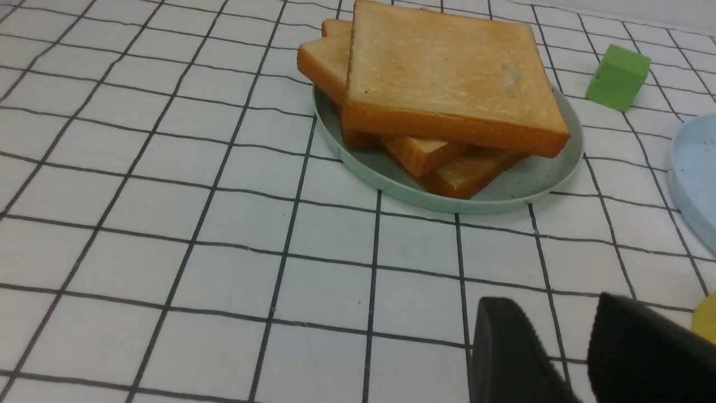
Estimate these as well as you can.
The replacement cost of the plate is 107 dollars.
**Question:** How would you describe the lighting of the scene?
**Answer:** Bright and fairly even

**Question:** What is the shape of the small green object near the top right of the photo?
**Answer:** The small green object is shaped like a cube.

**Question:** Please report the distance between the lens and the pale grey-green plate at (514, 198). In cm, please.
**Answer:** 30.1 centimetres.

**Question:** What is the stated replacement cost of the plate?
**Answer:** 107 dollars

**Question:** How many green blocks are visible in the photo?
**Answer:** There is one green block visible.

